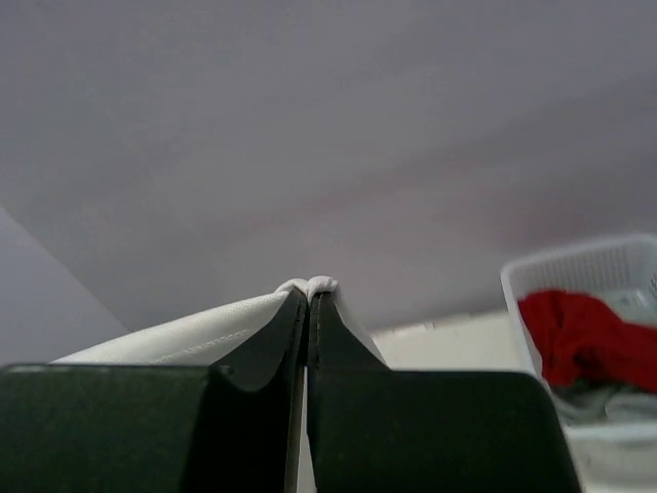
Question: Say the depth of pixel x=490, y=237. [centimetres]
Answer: 74.3

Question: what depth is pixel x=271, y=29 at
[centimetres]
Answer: 57.4

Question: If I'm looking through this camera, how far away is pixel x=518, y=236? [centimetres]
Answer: 73.3

